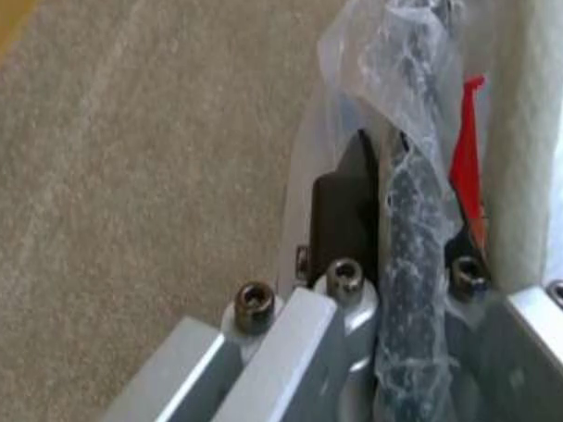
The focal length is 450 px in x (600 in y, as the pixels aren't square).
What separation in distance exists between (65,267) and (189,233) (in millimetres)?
116

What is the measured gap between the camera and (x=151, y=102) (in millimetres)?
521

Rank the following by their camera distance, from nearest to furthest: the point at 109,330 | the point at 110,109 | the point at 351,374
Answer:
the point at 351,374, the point at 109,330, the point at 110,109

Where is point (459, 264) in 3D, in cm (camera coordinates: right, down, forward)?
(4.1, 0.9, 10.1)

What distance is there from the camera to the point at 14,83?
1.636ft

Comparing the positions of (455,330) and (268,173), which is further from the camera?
(268,173)

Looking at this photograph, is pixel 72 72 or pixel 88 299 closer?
pixel 88 299

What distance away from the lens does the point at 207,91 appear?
1.760 ft

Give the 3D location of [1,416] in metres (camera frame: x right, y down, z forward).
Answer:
(-0.235, 0.130, 0.417)

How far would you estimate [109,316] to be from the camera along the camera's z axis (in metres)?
0.452

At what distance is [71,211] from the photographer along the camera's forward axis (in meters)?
0.473

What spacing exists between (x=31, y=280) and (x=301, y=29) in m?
0.371

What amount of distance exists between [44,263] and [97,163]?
0.089 m

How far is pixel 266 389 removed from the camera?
7.5cm

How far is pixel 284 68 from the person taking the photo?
22.16 inches

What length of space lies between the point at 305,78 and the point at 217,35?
0.115 m

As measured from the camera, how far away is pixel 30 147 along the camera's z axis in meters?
0.483

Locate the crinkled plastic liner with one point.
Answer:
(409, 66)
